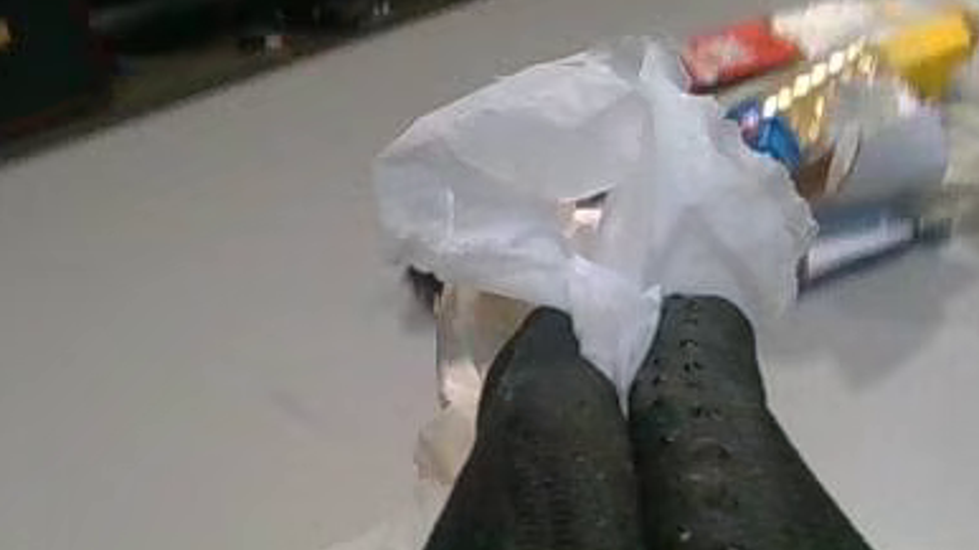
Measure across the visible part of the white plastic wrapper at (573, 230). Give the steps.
Physical size ≈ 3.1 cm
Endpoints: (466, 285), (742, 145)
Apparent size = √((742 - 466)² + (285 - 145)²) = 309 px
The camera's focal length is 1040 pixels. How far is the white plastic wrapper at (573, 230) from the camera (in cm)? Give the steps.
Distance from the camera = focal length · physical size / apparent size = 1040 · 3.1 / 309 = 10.4 cm
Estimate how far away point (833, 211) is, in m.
0.359
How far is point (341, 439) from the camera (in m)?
0.338
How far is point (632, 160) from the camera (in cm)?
10.1
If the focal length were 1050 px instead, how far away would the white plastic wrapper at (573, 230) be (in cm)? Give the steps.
Distance from the camera = focal length · physical size / apparent size = 1050 · 3.1 / 309 = 10.5 cm
